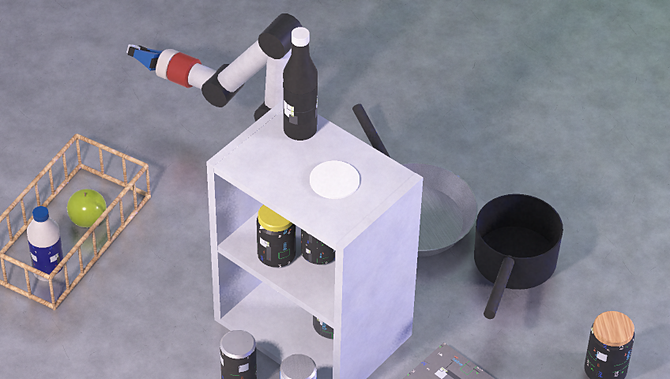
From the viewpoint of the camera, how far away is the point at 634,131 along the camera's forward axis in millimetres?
4044

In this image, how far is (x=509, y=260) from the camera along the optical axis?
3667 millimetres

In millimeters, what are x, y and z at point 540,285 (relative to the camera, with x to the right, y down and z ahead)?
(404, 188, 3753)

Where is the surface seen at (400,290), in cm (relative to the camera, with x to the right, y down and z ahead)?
(12.1, 18.5, 351.1)

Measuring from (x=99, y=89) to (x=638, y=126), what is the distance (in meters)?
1.150

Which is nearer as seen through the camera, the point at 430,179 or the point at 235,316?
the point at 235,316

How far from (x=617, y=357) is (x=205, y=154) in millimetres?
989

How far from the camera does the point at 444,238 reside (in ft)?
12.552

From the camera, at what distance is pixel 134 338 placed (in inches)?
143.63

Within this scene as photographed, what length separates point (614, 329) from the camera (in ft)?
11.514

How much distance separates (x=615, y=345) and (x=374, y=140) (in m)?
0.728

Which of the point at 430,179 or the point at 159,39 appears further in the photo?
the point at 159,39

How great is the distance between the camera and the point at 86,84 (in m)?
4.116

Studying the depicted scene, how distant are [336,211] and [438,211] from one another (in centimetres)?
63.0

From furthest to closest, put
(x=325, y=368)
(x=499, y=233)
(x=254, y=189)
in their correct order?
(x=499, y=233)
(x=325, y=368)
(x=254, y=189)

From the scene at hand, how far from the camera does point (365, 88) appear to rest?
13.519ft

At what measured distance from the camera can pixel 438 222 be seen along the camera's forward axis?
12.650 ft

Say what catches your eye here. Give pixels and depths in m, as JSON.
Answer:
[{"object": "pot", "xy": [516, 244], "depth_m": 3.819}, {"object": "jar", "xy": [609, 346], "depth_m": 3.503}]
